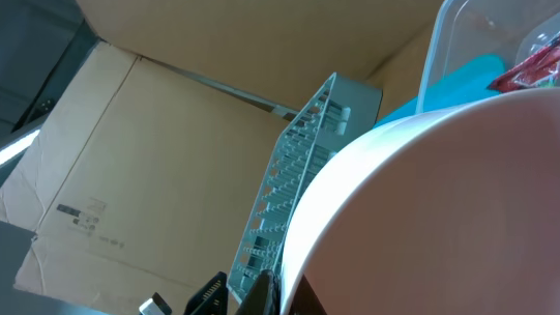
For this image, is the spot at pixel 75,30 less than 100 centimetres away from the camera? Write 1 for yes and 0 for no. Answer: 0
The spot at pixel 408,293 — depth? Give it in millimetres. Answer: 137 millimetres
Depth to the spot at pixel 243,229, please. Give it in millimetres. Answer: 1127 millimetres
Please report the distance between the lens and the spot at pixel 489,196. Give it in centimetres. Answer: 12.6 centimetres
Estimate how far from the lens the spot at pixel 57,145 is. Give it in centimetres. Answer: 105.3 centimetres
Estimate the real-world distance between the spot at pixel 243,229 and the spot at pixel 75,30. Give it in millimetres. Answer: 2603 millimetres
